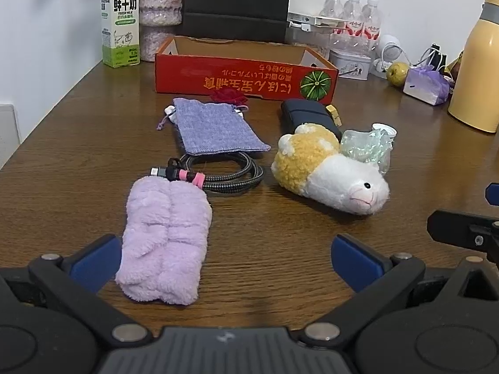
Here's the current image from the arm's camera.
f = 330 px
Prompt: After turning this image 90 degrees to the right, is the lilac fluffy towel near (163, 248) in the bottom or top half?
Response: top

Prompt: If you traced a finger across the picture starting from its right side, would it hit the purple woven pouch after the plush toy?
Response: yes

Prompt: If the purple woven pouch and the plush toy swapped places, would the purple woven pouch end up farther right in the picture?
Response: yes

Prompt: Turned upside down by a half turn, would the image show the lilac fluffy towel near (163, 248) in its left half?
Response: no

